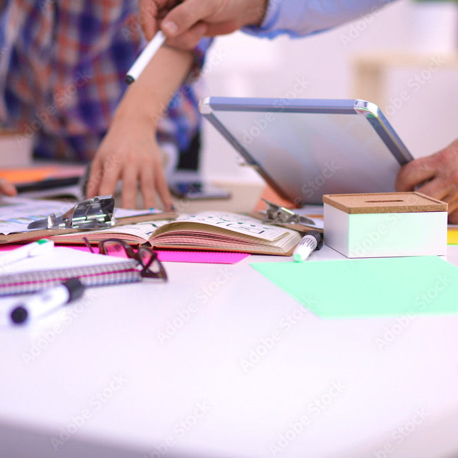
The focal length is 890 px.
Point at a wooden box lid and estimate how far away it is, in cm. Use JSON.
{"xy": [385, 203], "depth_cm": 88.3}
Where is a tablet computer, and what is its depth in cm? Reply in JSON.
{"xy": [311, 144], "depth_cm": 100.3}
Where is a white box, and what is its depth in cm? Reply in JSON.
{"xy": [385, 225], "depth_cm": 86.2}
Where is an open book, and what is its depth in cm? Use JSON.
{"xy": [201, 235], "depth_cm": 89.0}
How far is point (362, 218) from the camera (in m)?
0.860
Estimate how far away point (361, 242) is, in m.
0.866
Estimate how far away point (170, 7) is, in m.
1.115
